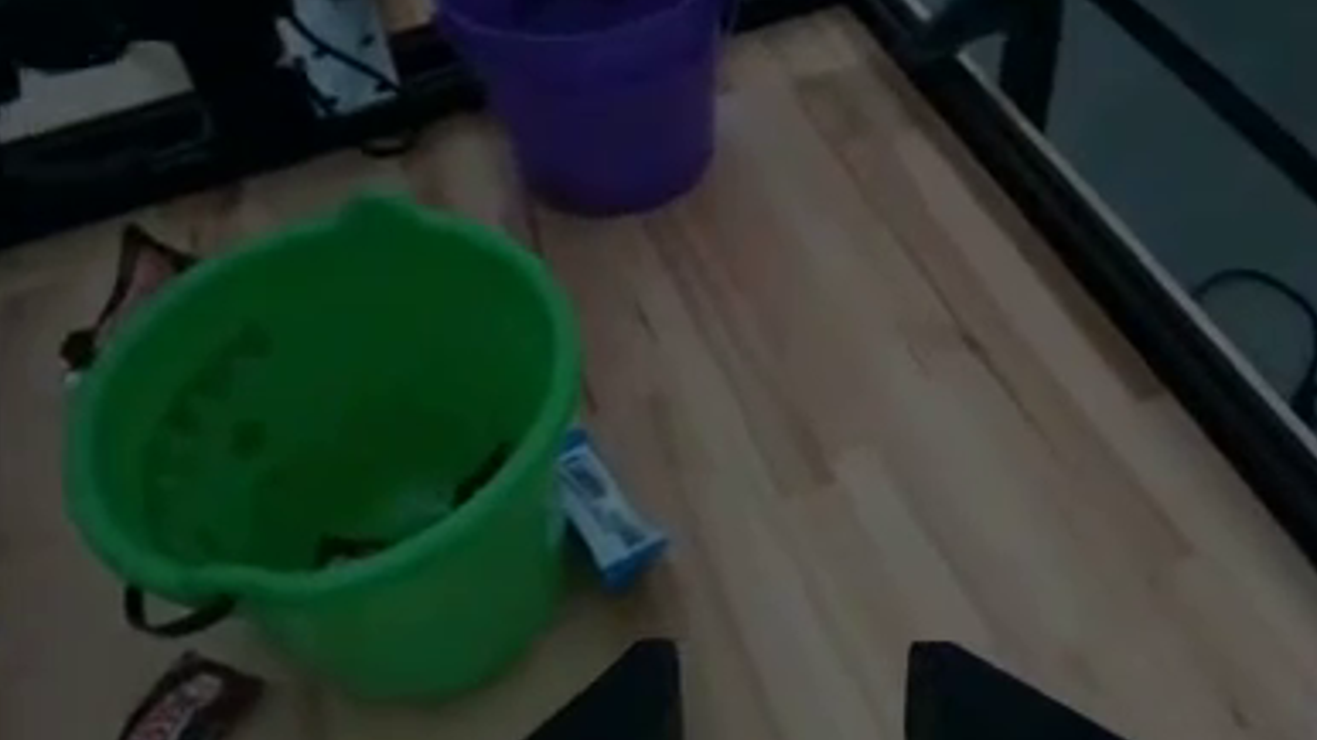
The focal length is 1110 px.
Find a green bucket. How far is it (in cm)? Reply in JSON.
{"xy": [322, 407], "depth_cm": 44.1}
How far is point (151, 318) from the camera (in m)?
0.382
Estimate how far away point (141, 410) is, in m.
0.378
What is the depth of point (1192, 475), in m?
0.465
